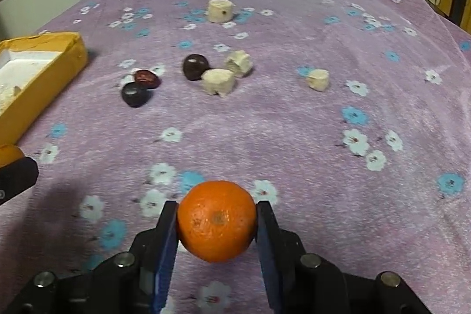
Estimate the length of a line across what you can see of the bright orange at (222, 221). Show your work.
Actual size ≈ 3.1 cm
Opposite edges: (177, 221), (256, 221)
Size in the image = 256 - 177 = 79 px
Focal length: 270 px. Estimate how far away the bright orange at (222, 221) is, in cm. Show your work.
Distance = focal length * actual size / size in the image = 270 * 3.1 / 79 = 10.6 cm
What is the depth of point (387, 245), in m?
0.125
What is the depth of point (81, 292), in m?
0.064
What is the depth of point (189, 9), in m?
0.401
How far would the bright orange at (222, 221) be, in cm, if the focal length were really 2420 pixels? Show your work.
Distance = focal length * actual size / size in the image = 2420 * 3.1 / 79 = 95.0 cm
